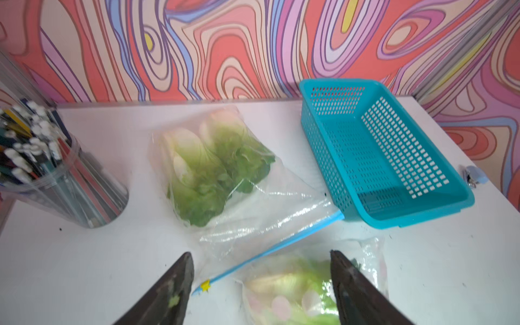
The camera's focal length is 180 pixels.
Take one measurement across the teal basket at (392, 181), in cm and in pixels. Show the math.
Real size: about 35.8 cm
Opposite edges: (305, 80), (422, 221)
Size in the image = sqrt((422 - 305)^2 + (221 - 80)^2) = 183 px
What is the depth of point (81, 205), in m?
0.261
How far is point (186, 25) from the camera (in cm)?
39.1
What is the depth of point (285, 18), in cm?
42.8
